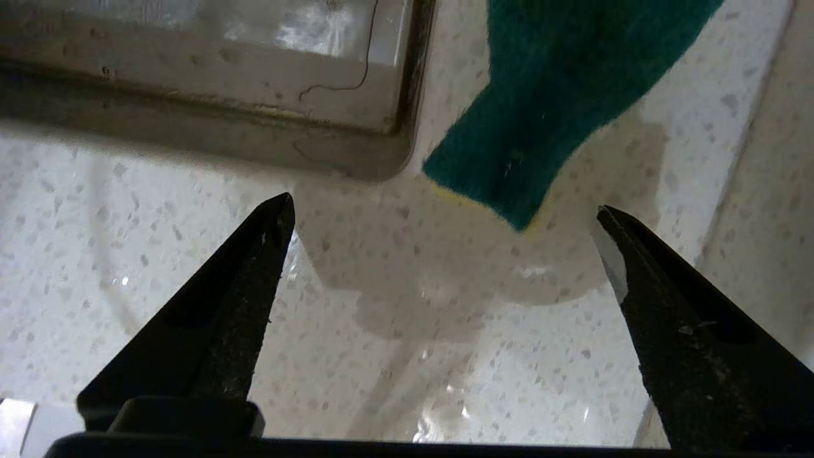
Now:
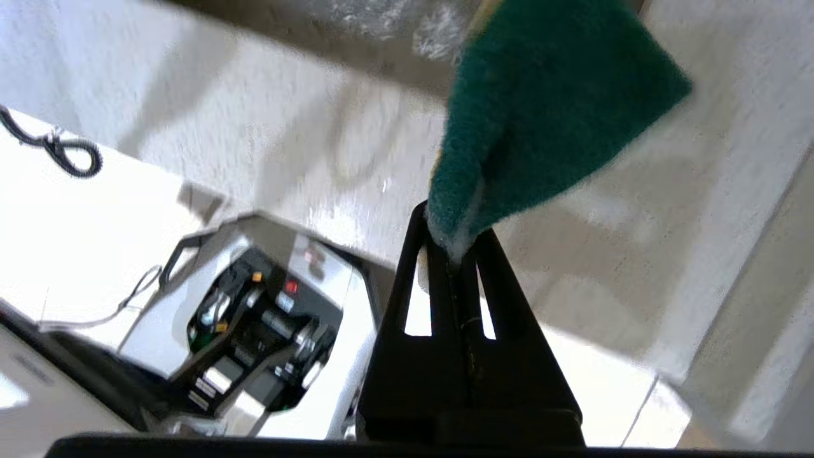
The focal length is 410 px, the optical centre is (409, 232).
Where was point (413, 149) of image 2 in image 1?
[132, 233]
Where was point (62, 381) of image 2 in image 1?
out of view
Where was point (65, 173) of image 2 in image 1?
out of view
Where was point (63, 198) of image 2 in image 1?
out of view
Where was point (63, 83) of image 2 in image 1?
out of view
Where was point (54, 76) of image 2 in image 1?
out of view
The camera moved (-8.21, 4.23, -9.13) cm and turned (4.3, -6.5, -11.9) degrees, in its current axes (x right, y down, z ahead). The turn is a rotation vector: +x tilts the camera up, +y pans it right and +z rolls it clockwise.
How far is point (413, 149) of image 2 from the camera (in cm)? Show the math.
Same point in image 1: (132, 233)
Lens distortion: small
With the camera's turn undone = (132, 233) rotated by (-4.3, 6.5, 11.9) degrees = (198, 214)
Shift in x = 198 - 413 = -215 px
Pixels from centre = 198 - 409 = -211 px
Depth = (focal length * move right - pixels from centre * move ahead) / shift = (410 * (-8.21) - (-211) * (-9.13)) / (-215) = (-3366.1 - 1926.43) / (-215) = -5292.53 / (-215) = 24.6 cm
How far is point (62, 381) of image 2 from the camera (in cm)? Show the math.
Same point in image 1: out of view, so can't triangulate
Depth: about 36.4 cm
